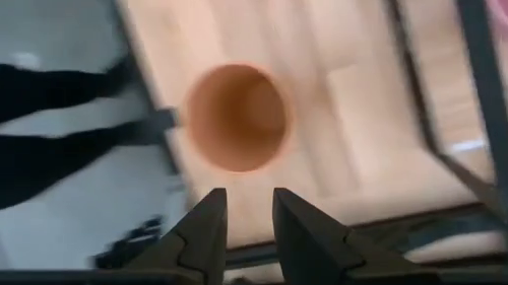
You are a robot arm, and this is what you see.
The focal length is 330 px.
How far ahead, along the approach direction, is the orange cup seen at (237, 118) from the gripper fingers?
The orange cup seen at (237, 118): 0.230 m.

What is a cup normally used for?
A cup is normally used for holding drinks.

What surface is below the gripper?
A light wooden surface

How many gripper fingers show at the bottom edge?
Two gripper fingers show at the bottom edge.

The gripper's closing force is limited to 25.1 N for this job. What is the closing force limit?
25.1 N

